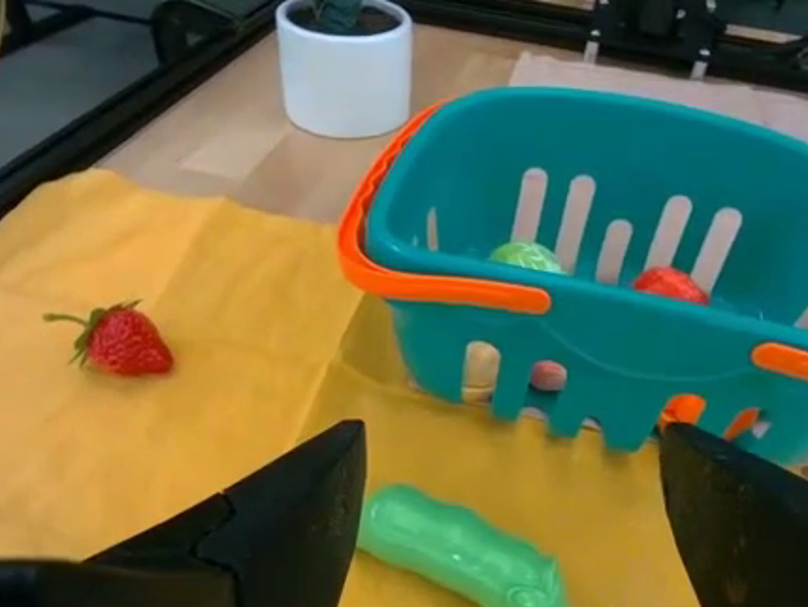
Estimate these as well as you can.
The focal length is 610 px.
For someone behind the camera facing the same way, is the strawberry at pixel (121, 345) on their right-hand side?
No.
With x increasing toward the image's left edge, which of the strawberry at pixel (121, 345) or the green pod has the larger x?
The strawberry.
